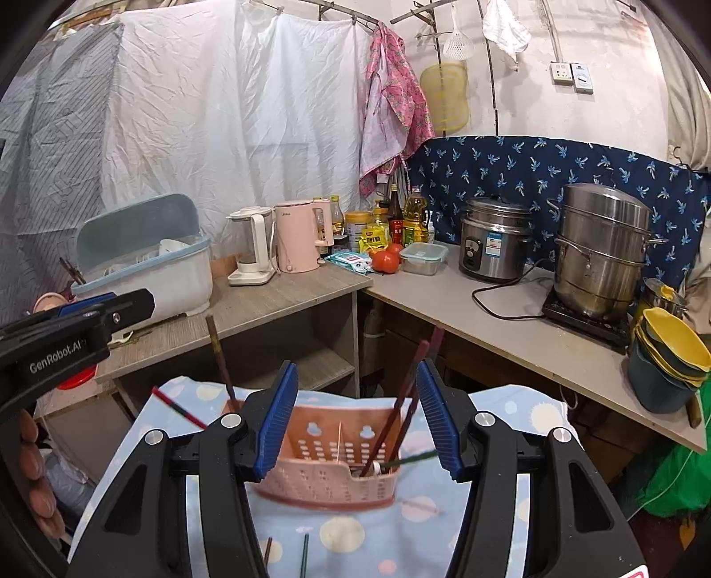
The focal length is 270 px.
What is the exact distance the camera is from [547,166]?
75.6 cm

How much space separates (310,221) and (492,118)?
3.070ft

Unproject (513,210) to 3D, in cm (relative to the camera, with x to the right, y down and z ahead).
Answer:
(48.5, -27.7, 72.8)

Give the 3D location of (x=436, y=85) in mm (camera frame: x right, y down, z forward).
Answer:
(398, -1074, 1038)

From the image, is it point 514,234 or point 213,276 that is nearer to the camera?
point 514,234

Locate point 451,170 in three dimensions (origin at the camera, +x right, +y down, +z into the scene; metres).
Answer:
(0.428, -0.584, 1.106)

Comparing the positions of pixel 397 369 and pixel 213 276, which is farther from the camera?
pixel 397 369

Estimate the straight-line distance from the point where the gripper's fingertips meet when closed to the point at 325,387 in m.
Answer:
0.938

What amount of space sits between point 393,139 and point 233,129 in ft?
2.370

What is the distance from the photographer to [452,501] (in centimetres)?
26.3

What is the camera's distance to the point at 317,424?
10.95 inches

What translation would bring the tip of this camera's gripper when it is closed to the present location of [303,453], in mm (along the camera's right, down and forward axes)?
(-70, 161, 180)

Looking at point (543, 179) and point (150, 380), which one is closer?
point (150, 380)

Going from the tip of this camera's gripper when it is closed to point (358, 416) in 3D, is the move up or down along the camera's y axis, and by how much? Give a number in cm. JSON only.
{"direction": "down", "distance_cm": 8.4}

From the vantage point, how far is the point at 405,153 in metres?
1.206

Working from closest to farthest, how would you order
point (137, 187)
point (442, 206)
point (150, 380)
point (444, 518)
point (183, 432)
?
point (444, 518) < point (183, 432) < point (150, 380) < point (137, 187) < point (442, 206)

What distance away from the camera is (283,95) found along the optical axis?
32.30 inches

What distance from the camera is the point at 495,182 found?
3.153ft

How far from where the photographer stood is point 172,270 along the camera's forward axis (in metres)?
0.544

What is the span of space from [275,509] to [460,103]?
1.530m

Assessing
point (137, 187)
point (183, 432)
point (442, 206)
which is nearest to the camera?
point (183, 432)

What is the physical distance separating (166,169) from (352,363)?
37.22 inches

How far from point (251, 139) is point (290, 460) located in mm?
993

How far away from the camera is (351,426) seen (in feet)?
0.897

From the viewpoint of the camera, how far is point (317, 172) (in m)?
1.035

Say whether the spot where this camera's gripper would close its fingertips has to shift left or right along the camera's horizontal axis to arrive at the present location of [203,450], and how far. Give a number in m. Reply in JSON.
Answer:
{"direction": "left", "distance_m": 0.044}

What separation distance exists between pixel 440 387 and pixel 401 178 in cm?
130.1
